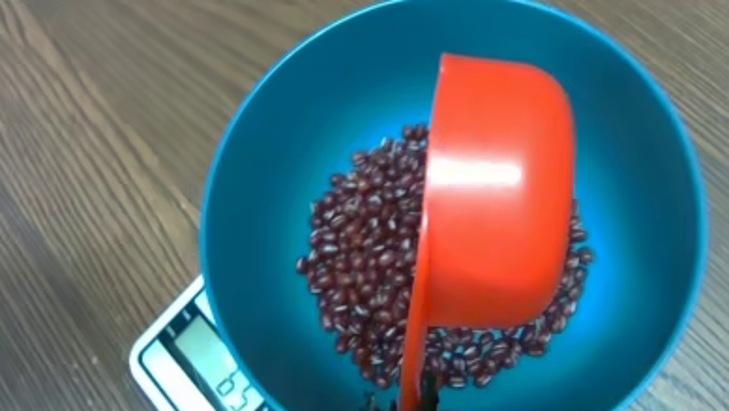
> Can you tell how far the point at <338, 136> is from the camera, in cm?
26.7
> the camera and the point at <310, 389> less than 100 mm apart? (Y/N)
N
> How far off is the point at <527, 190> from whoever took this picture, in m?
0.115
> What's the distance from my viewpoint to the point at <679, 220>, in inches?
7.6
